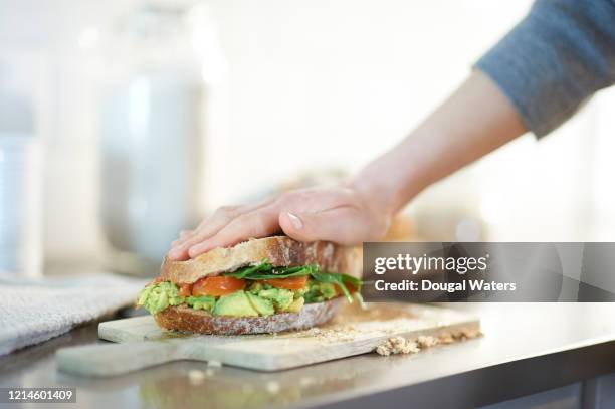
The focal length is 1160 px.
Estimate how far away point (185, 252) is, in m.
0.738
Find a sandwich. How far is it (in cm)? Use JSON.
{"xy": [255, 286], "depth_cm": 74.1}
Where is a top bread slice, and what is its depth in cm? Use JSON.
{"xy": [261, 254], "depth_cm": 73.2}
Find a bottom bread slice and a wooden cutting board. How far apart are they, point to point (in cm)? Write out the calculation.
Bottom bread slice: at (246, 324), depth ≈ 73.0 cm
Wooden cutting board: at (261, 346), depth ≈ 68.7 cm
Gap across the image ≈ 1.4 cm
Depth gap = 73.0 − 68.7 = 4.3 cm
Distance = √(gap across the image² + depth gap²) = √(1.4² + 4.3²) = 4.5 cm
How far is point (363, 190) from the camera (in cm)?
84.3
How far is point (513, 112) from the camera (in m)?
0.827
